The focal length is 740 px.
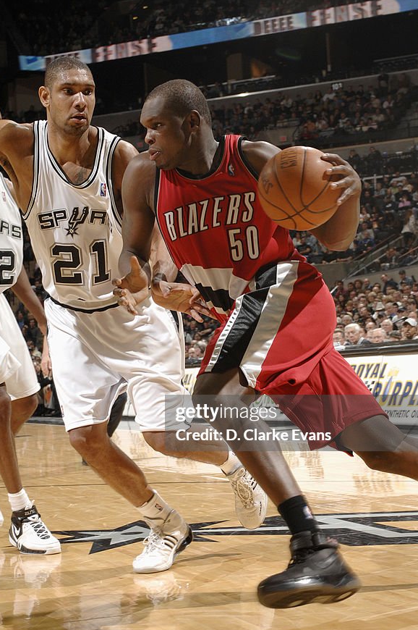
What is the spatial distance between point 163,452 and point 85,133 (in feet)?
4.71

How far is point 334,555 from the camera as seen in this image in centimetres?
205

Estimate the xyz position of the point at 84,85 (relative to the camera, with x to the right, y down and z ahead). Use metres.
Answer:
(-0.53, -0.98, 3.16)

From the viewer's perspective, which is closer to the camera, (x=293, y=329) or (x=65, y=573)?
(x=293, y=329)

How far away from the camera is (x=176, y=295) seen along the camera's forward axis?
2.67 metres

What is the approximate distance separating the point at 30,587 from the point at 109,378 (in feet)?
2.93

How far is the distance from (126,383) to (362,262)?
413 inches

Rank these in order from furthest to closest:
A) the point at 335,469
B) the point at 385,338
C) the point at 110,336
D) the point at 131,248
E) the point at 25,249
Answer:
the point at 25,249 > the point at 385,338 > the point at 335,469 > the point at 110,336 > the point at 131,248

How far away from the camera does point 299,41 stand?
1957cm

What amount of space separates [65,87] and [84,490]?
2.91m

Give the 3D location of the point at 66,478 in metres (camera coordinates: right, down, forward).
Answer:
(-1.10, 1.26, 5.76)

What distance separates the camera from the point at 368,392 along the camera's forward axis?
88.1 inches

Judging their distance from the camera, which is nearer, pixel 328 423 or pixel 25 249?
pixel 328 423

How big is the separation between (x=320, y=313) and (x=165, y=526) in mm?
1299

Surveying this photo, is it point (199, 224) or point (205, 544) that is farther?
point (205, 544)

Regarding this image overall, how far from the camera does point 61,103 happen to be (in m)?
3.17

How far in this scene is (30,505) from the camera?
3.51m

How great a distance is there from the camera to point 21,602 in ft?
8.61

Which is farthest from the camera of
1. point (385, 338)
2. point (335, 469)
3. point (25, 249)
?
point (25, 249)

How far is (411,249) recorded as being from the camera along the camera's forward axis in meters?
12.9

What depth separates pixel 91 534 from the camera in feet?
12.3

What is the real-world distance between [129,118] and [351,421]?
58.1ft

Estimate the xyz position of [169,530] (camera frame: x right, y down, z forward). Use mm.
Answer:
(-167, 911, 3163)
